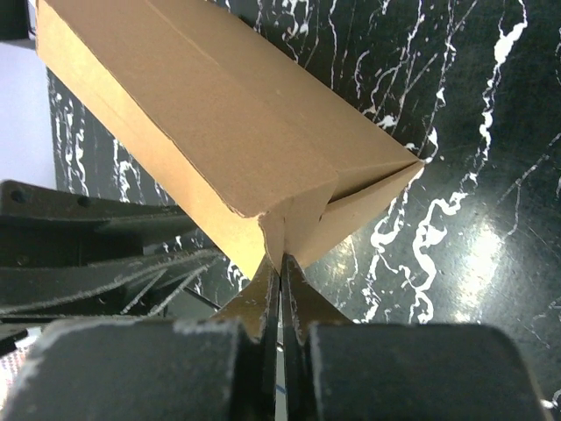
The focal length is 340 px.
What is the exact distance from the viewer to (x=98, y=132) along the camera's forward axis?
57.1 cm

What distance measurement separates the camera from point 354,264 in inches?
13.96

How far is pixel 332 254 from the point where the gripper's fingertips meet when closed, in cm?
22.5

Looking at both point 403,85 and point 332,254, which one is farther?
point 332,254

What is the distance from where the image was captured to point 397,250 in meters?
0.326

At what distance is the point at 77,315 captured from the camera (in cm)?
19.8

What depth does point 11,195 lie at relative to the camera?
0.187 meters

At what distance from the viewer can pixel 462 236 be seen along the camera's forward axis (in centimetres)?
29.1

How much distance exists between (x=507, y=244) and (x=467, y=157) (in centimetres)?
7.7

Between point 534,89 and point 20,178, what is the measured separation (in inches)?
32.18

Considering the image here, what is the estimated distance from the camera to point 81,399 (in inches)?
1.18

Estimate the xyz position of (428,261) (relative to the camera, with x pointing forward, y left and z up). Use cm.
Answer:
(31.2, -13.1, -4.3)

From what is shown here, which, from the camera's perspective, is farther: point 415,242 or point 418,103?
point 415,242

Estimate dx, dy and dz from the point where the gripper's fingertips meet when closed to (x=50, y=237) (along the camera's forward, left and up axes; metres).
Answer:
(0.056, 0.140, 0.005)

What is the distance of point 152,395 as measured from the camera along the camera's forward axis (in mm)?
30

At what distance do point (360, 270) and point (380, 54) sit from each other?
8.04 inches

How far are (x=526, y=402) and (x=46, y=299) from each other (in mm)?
207

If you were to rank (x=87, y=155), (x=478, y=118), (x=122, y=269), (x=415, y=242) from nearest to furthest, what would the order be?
(x=122, y=269) < (x=478, y=118) < (x=415, y=242) < (x=87, y=155)

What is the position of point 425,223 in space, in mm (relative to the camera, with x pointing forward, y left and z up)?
(306, -127, -8)

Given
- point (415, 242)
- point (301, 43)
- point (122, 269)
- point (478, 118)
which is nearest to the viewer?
point (122, 269)

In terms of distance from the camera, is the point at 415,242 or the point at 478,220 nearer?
the point at 478,220

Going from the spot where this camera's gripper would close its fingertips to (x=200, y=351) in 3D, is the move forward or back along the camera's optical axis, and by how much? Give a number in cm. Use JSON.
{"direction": "back", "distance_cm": 11.7}

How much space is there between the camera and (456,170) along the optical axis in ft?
0.929

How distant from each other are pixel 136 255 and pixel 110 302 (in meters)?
0.044

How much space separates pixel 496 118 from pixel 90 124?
593 mm

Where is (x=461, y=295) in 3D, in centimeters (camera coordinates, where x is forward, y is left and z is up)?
(30.1, -15.7, -7.1)

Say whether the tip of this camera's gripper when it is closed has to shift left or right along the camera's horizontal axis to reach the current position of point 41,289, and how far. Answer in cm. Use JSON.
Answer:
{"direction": "left", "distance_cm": 12.4}
